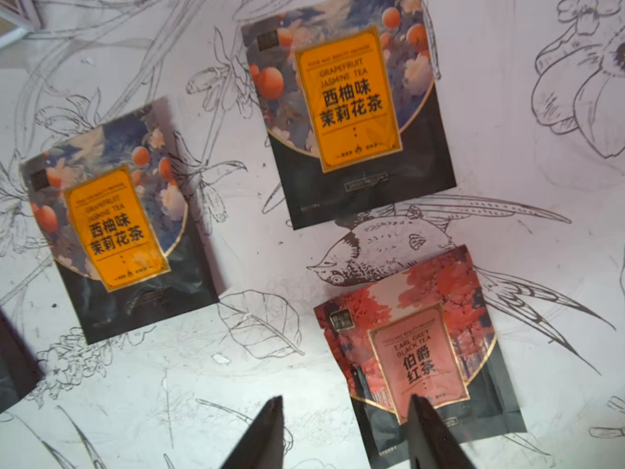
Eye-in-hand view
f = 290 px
> Along the approach axis only, how far from the fingertips to the yellow label at 343,74?
Something like 8.7 cm.
> What's the left-right and up-down distance between where the gripper is pointing and the yellow label at 343,74?
Move the gripper 0.2 cm left and 9.5 cm up.
